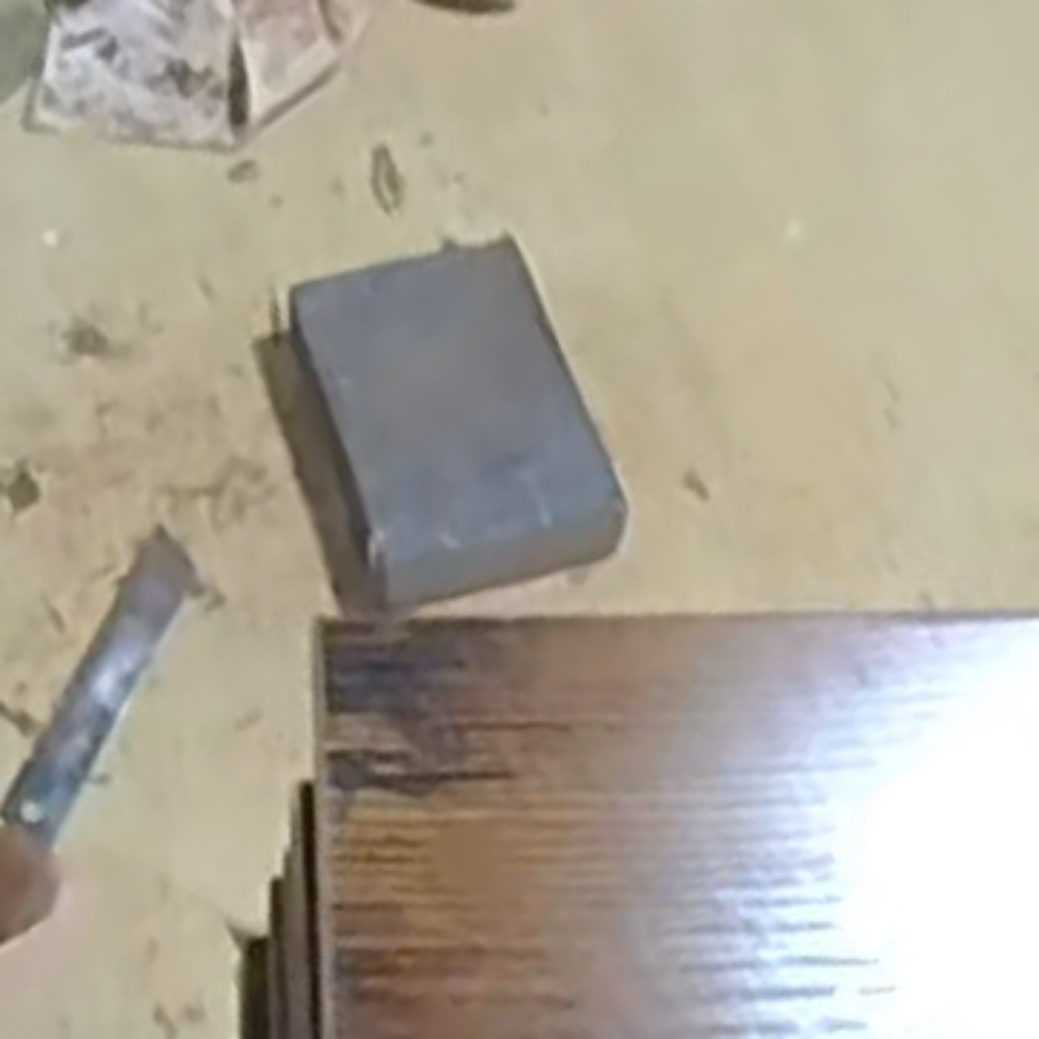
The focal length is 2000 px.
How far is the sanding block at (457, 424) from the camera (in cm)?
56.6
